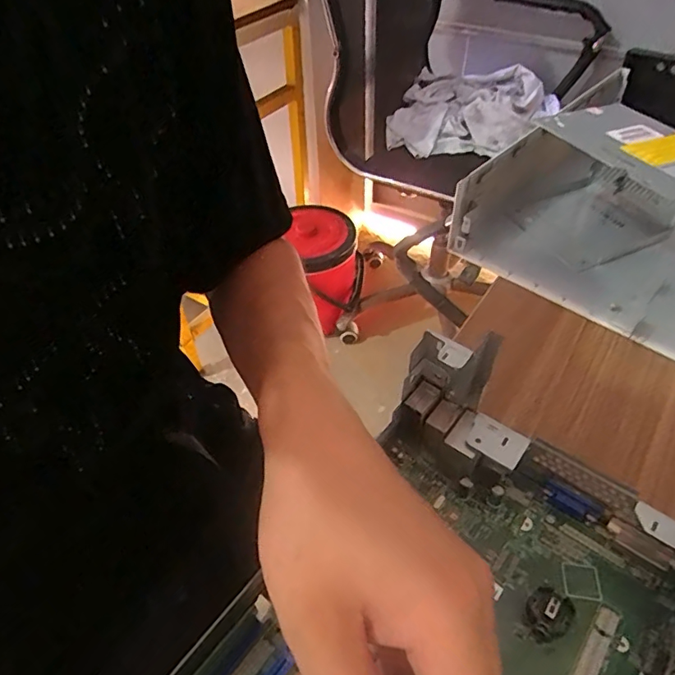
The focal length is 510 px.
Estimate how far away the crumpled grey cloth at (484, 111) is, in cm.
102.2
